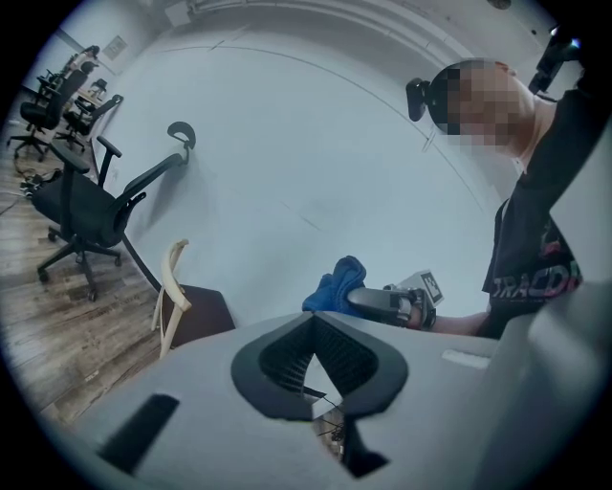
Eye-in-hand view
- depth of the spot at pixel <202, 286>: 0.777 m
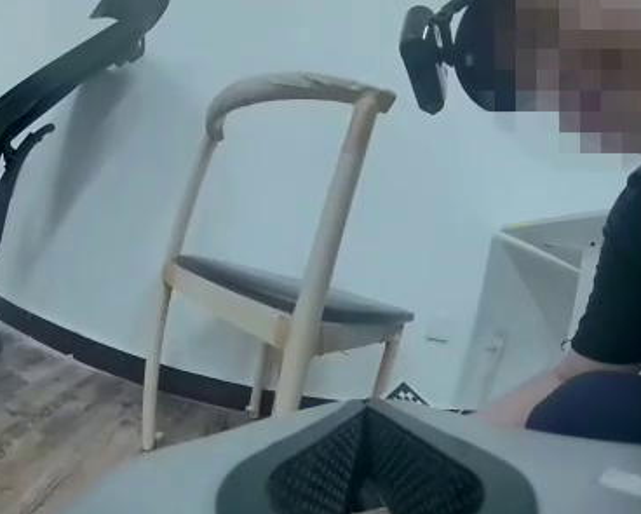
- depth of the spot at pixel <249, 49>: 0.766 m
